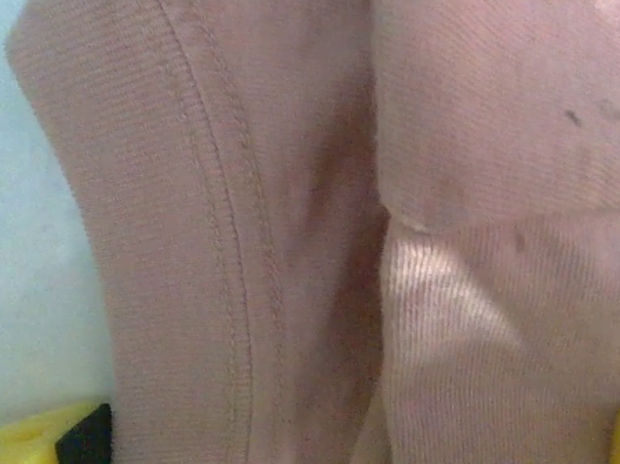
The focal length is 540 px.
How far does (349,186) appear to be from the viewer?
0.282 ft

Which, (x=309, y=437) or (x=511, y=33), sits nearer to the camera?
(x=511, y=33)

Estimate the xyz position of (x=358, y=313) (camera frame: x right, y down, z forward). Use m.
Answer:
(0.008, 0.013, 0.090)

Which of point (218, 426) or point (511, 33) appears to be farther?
point (218, 426)

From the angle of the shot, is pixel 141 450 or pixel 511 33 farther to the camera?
pixel 141 450

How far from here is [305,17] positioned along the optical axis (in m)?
0.08

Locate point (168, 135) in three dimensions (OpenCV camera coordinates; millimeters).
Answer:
(-21, -15, 85)

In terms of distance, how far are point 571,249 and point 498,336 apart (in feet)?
0.06

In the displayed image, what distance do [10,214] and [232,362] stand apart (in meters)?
0.04

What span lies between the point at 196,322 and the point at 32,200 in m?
0.03

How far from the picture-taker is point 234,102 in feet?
0.28

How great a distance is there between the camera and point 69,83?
0.08 metres

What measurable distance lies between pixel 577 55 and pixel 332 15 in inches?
1.47

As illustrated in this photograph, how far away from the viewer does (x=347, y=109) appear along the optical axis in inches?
3.33

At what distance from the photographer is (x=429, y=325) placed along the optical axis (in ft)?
0.26

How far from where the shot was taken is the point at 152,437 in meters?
0.09

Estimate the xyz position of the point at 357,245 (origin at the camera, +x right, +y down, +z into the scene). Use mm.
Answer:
(8, 2, 88)

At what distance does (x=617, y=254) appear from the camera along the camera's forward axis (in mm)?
79

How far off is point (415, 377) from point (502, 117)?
40 mm

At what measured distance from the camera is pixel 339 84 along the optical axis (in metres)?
0.08
